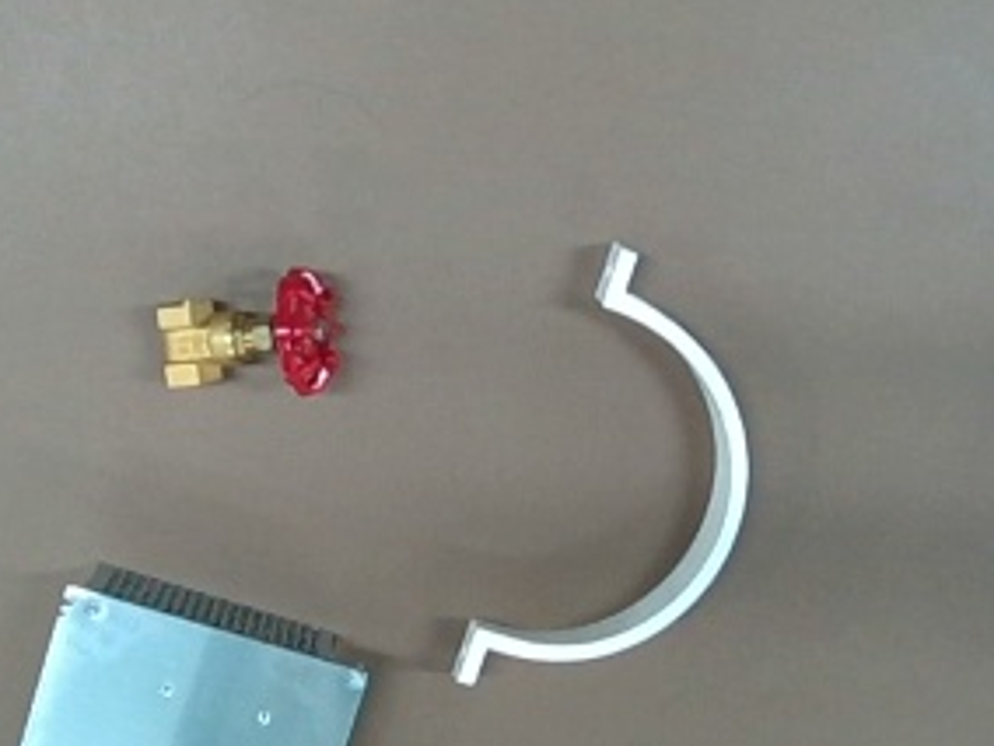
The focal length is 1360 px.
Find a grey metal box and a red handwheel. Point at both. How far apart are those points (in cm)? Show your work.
Grey metal box: pixel (194, 716), depth ~ 56.2 cm
Red handwheel: pixel (306, 323), depth ~ 53.9 cm
Offset across the image ~ 17.0 cm
Depth offset = 56.2 - 53.9 = 2.3 cm
Distance = sqrt(offset across the image**2 + depth offset**2) = sqrt(17.0**2 + 2.3**2) = 17.2 cm
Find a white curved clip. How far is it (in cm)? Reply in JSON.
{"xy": [670, 600], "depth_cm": 58.1}
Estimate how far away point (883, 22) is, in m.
0.58
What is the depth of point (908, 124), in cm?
58.2
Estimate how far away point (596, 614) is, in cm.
60.4
